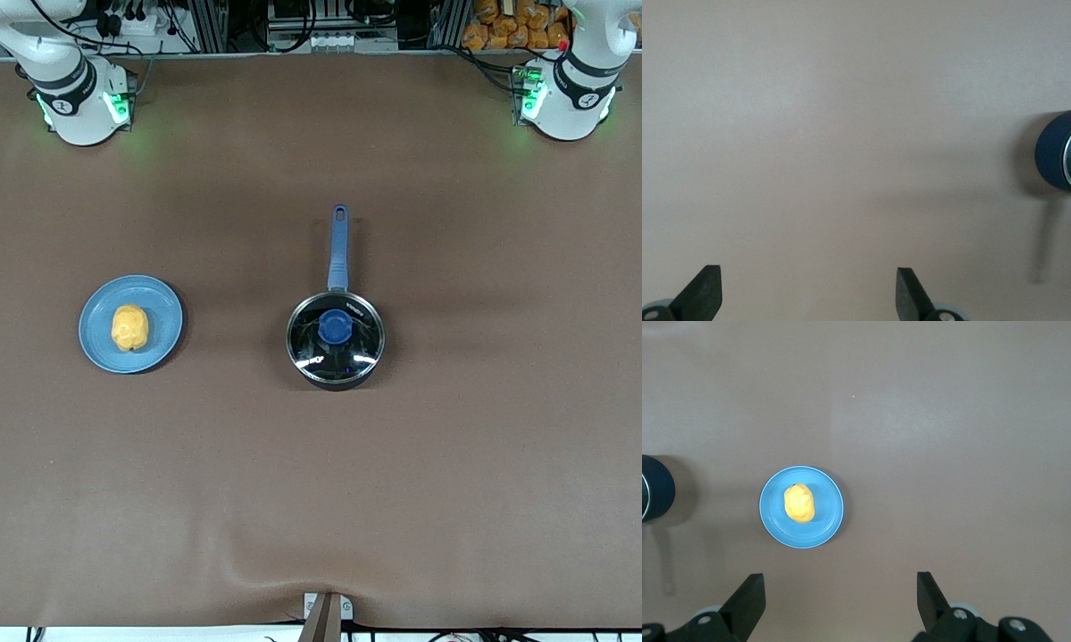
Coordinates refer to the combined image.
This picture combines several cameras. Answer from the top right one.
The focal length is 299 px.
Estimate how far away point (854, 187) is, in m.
0.614
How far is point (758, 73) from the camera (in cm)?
58.8
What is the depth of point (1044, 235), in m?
0.603
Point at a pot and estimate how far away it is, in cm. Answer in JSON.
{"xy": [1055, 149], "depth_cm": 50.8}
